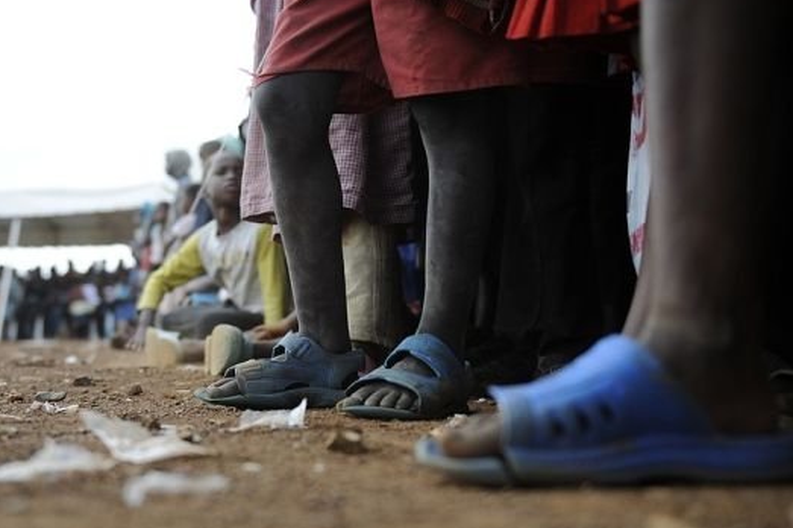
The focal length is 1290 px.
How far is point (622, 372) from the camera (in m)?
1.018
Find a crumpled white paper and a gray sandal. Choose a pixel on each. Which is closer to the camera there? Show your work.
Crumpled white paper: pixel (49, 463), depth ≈ 109.6 cm
Gray sandal: pixel (290, 377), depth ≈ 155.7 cm
Comparison: 109.6 < 155.7
Closer to the camera: crumpled white paper
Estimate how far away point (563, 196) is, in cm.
173.6
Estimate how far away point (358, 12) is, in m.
1.550
